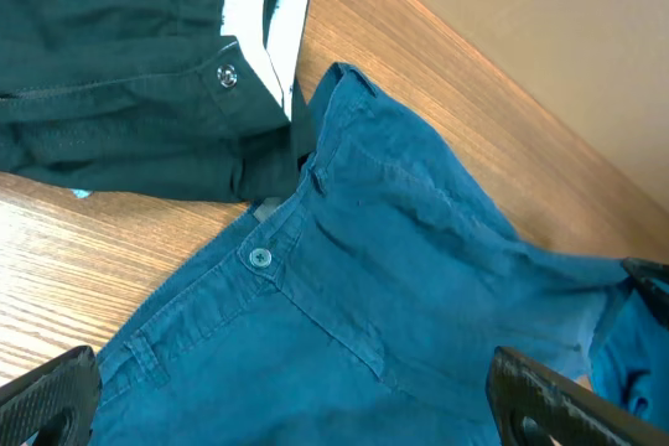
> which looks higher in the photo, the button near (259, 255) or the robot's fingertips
The button near (259, 255)
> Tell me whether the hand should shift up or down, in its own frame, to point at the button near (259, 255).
down
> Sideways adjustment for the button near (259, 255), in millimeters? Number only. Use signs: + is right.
-31
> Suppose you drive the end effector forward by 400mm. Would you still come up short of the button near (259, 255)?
No
